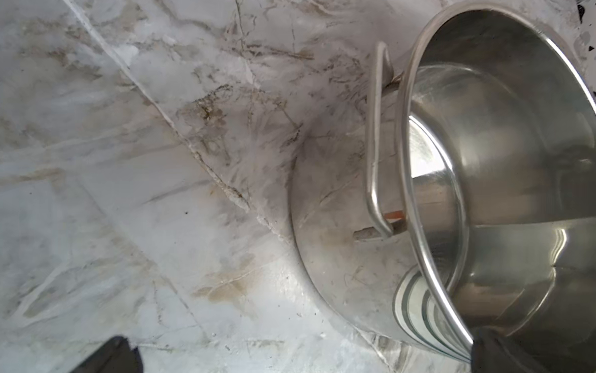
Depth to the surface at 52,327, please.
A) 24.3 cm
B) 12.8 cm
Answer:
A
How much distance separates the camera from the surface at 147,221?
A) 18.2 cm
B) 27.6 cm
C) 41.9 cm
Answer:
B
Find the distance between the surface at 460,257 and the camera.
A) 143.1 cm
B) 40.4 cm
C) 61.6 cm
D) 93.9 cm
Answer:
B
Compute the depth of the surface at 486,45 in camera coordinates.
A) 81.8 cm
B) 48.2 cm
C) 28.4 cm
Answer:
C
